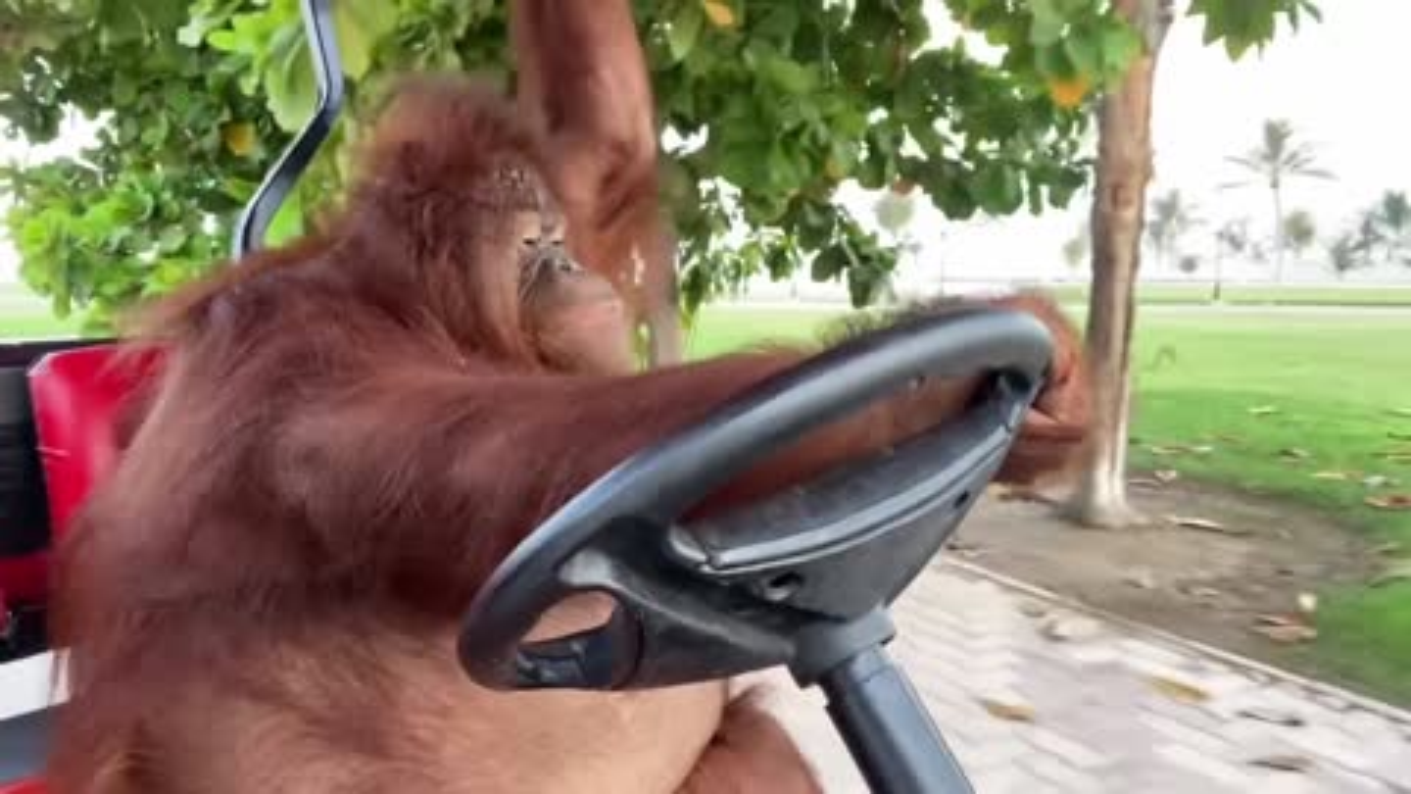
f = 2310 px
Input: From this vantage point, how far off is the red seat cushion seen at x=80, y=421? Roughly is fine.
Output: Judging by eye, the red seat cushion seen at x=80, y=421 is 3.8 metres from the camera.
